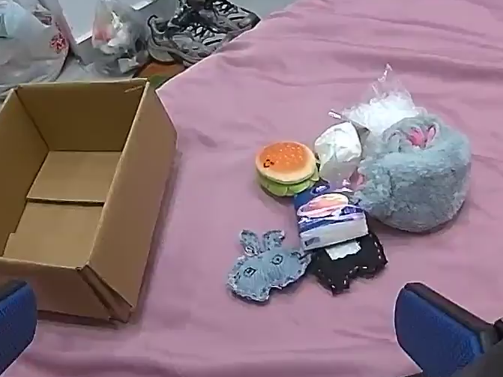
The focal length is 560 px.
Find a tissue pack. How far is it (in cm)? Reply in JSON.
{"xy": [330, 215], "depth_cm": 40.5}
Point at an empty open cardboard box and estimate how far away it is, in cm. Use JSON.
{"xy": [62, 195], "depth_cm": 53.9}
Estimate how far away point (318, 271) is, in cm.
40.8
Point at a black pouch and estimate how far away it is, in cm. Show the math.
Position in the image: (347, 268)
Edges: (315, 275), (384, 252)
Span in pixels = √((384 - 315)² + (275 - 252)²) = 73 px
Physical span ≈ 5.4 cm
Distance = focal length · physical span / span in pixels = 560 · 5.4 / 73 = 41.4 cm
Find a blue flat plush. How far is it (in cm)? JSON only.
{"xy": [265, 263], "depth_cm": 42.0}
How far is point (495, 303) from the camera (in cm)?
34.4
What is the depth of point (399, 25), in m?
0.59
